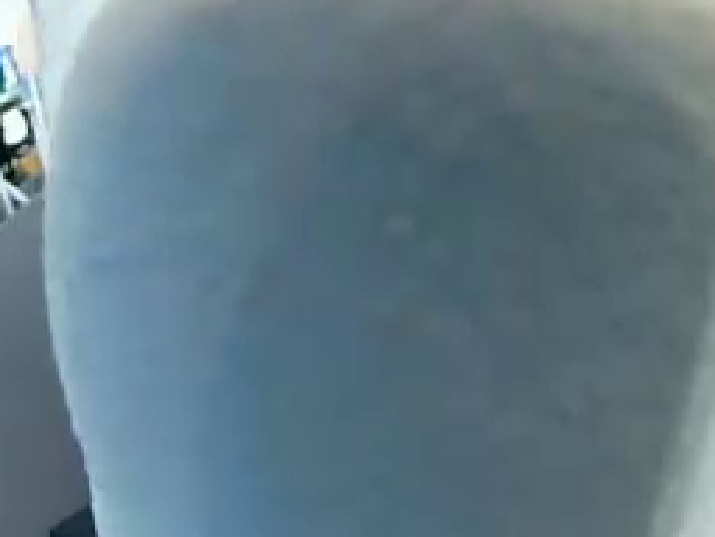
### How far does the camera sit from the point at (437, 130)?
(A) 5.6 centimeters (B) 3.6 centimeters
B

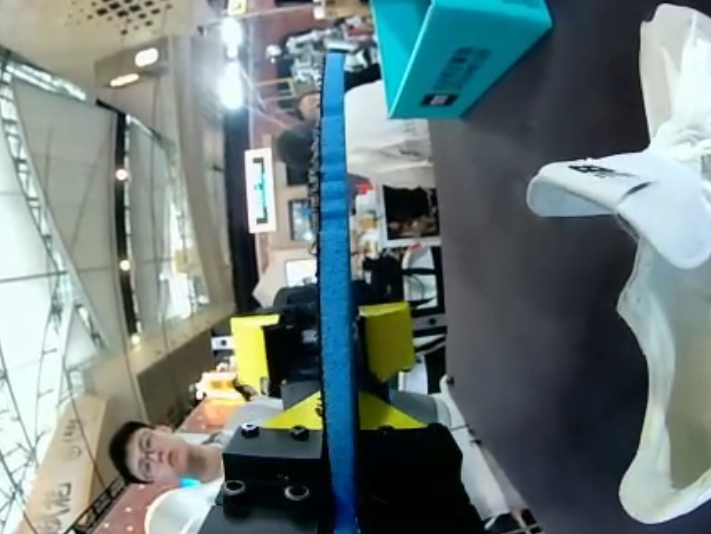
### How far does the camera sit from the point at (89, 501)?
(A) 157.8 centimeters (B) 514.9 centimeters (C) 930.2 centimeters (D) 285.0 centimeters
D

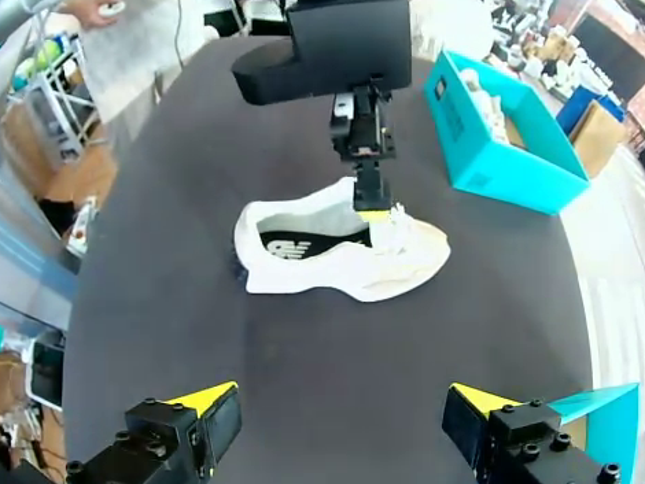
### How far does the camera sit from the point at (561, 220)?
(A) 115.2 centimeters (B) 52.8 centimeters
B

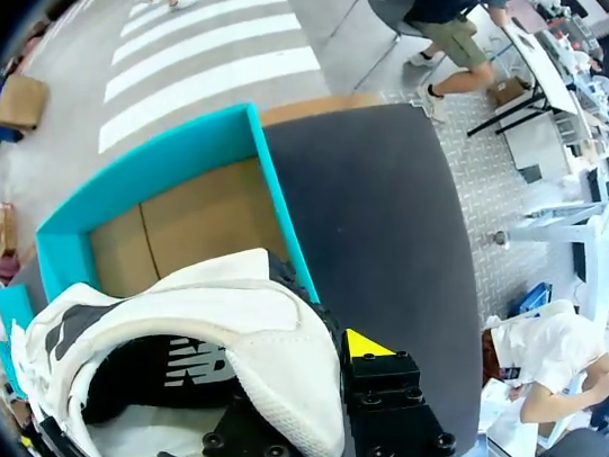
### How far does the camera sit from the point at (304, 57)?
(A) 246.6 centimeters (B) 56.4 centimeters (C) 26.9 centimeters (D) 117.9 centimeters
D

